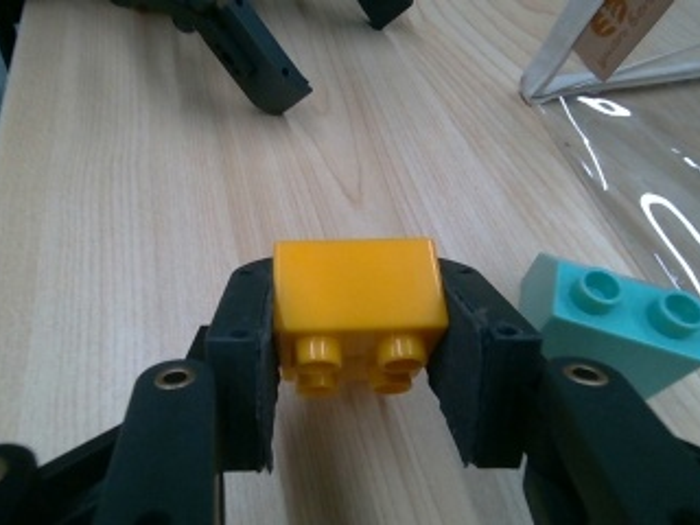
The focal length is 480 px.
> Which is closer: the teal brick at (x=622, y=318), the yellow-orange brick at (x=357, y=300)? Tell me briefly.
the yellow-orange brick
> Looking at this photo, would you say point (x=567, y=215) is nearer to the camera than point (x=674, y=75)? Reply YES or NO.
YES
> Length of the straight line joining point (x=47, y=351) and the yellow-orange brick at (x=357, y=300)? Tell me briefly.
Roughly 9 cm in a straight line.
> What is the depth value of point (x=235, y=451)? Tell me briefly.
Point (x=235, y=451) sits about 7 cm away.
> Of point (x=47, y=351) and point (x=55, y=241), which has the smaller depth? Tell me briefly.
That's point (x=47, y=351).
> Which is farther out, point (x=75, y=403) or point (x=696, y=200)? Tell me briefly.
The farther one is point (x=696, y=200).
> I need the actual distance from point (x=696, y=200) to the teal brick at (x=622, y=318), not the on-screen one. Tell me briefly.
Close to 9 cm.
